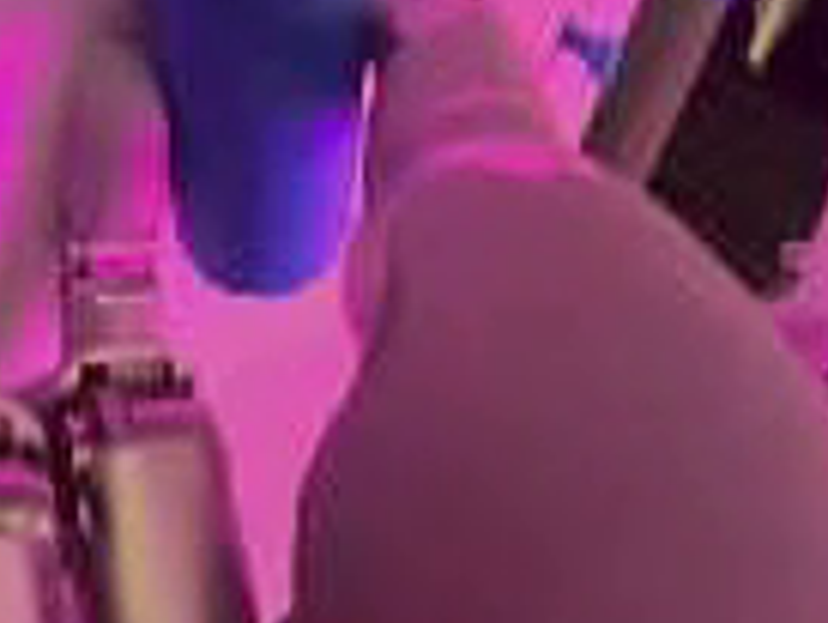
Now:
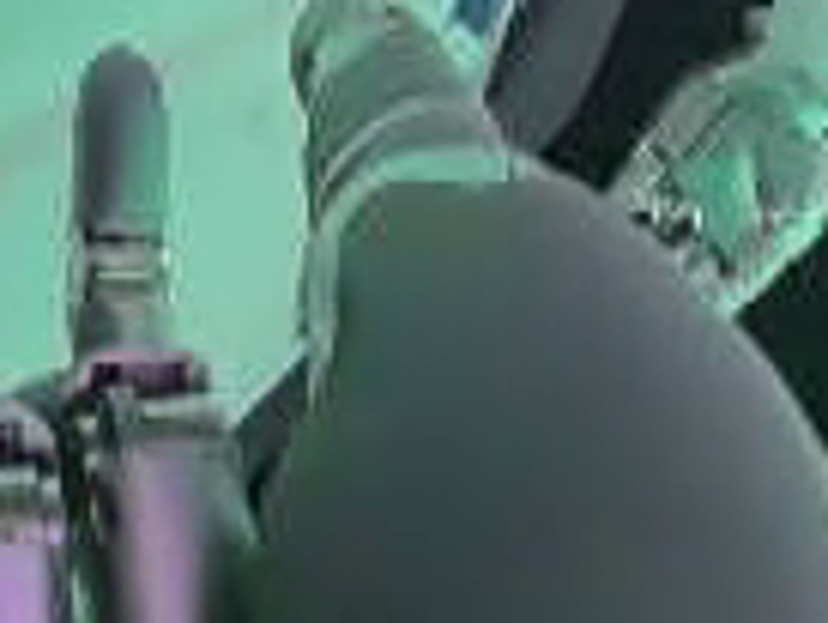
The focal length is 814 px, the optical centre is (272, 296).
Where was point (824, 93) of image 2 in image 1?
out of view
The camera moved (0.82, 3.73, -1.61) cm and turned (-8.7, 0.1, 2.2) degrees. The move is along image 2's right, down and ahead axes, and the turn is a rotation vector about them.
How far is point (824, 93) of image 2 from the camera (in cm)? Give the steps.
Same point in image 1: out of view, so can't triangulate
Estimated depth: about 36.9 cm
